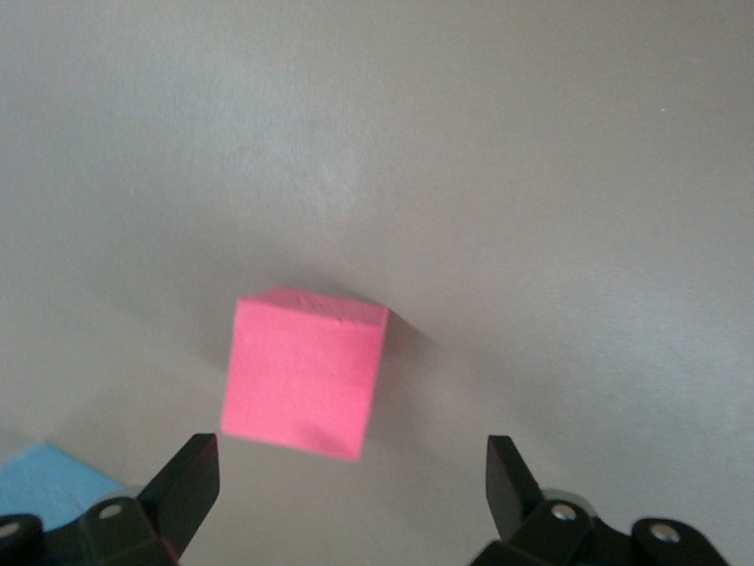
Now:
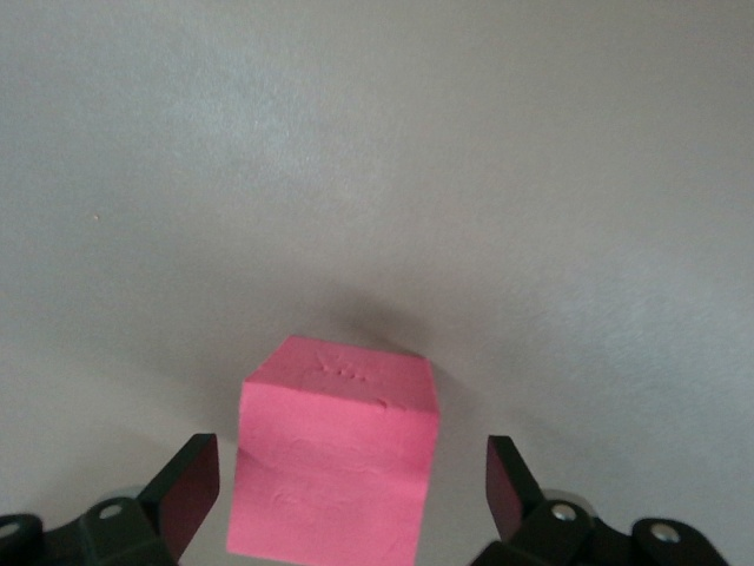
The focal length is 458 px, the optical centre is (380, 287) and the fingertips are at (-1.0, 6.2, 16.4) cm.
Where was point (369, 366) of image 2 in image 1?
[337, 305]
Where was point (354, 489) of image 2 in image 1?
[316, 381]
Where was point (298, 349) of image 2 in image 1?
[284, 292]
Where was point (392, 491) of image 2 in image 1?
[345, 382]
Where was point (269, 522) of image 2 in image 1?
[251, 406]
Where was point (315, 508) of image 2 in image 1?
[286, 394]
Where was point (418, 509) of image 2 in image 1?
[364, 397]
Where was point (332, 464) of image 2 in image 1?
[300, 362]
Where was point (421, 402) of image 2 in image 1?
[369, 320]
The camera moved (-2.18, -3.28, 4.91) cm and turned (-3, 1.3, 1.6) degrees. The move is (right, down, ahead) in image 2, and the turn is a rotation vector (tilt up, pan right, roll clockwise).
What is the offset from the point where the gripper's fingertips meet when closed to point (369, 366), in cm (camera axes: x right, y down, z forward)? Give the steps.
In image 1: (337, 305)
Lens distortion: small
Without the rotation = (337, 305) rotated by (3, -1.3, -1.6) degrees = (327, 282)
Disparity in y = 282 - 366 = -84 px
Pixels from centre = 282 - 287 = -5 px
Depth = (focal length * move down - pixels from centre * move ahead) / disparity = (458 * (-3.28) - (-5) * 4.91) / (-84) = (-1502.24 - (-24.55)) / (-84) = -1477.69 / (-84) = 17.6 cm
Right of the camera = (x - centre x) * depth / focal length = (369 - 380) * 17.6 / 458 = -0.4 cm
Down from the camera = (y - centre y) * depth / focal length = (366 - 287) * 17.6 / 458 = 3.0 cm
Offset = (right, down, depth) - fingertips = (-0.4, 3.0, 17.6) - (-1.0, 6.2, 16.4) = (0.6, -3.2, 1.2) cm
If I closed now, would that point be between the fingertips? no
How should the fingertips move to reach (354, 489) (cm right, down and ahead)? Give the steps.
In image 1: (316, 381)
Lens distortion: small
Without the rotation = (316, 381) rotated by (3, -1.3, -1.6) degrees = (308, 358)
Disparity in y = 358 - 489 = -131 px
Pixels from centre = 358 - 287 = 71 px
Depth = (focal length * move down - pixels from centre * move ahead) / disparity = (458 * (-3.28) - 71 * 4.91) / (-131) = (-1502.24 - 348.61) / (-131) = -1850.85 / (-131) = 14.1 cm
Right of the camera = (x - centre x) * depth / focal length = (354 - 380) * 14.1 / 458 = -0.8 cm
Down from the camera = (y - centre y) * depth / focal length = (489 - 287) * 14.1 / 458 = 6.2 cm
Offset = (right, down, depth) - fingertips = (-0.8, 6.2, 14.1) - (-1.0, 6.2, 16.4) = (0.2, 0.0, -2.3) cm
If I closed now, would that point be between the fingertips? yes
